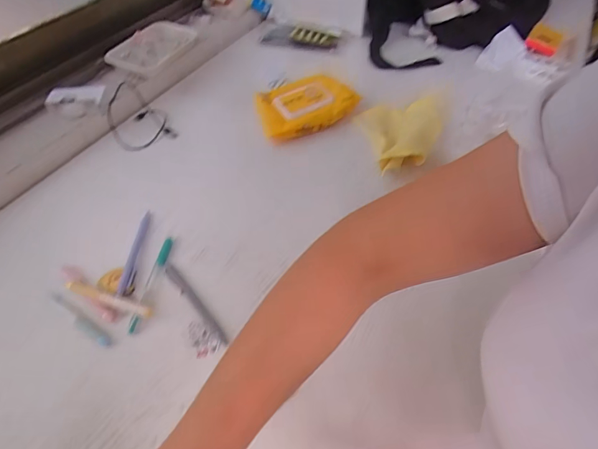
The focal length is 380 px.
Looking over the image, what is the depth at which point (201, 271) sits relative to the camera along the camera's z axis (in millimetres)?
477

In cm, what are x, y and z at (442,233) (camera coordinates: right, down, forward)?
(10.1, 0.6, 26.7)

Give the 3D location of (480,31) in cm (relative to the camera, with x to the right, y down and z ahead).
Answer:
(38.4, -40.7, 79.2)

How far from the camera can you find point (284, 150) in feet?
2.08

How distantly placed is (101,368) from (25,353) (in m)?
0.09

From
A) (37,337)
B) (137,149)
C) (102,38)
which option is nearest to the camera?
(37,337)

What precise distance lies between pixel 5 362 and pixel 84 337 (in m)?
0.08

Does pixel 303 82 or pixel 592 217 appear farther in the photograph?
pixel 303 82

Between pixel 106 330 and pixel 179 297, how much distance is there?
0.09 metres

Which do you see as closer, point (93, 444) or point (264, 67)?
point (93, 444)

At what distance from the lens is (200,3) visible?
912 mm

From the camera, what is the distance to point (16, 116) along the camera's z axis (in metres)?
0.61

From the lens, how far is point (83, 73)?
0.69 m

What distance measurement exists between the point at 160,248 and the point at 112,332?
0.12 m

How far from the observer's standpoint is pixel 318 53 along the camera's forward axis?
82.8cm

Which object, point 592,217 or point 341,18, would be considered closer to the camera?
point 592,217

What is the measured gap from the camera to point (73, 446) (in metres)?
0.36

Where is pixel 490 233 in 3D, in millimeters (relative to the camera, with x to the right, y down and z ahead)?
(129, 6, 255)

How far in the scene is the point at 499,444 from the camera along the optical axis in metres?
0.24

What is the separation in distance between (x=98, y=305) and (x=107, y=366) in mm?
70

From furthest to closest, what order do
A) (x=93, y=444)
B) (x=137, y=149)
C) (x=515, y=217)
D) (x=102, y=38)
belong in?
(x=102, y=38)
(x=137, y=149)
(x=93, y=444)
(x=515, y=217)

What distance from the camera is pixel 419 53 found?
0.80 metres

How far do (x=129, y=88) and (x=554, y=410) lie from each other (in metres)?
0.73
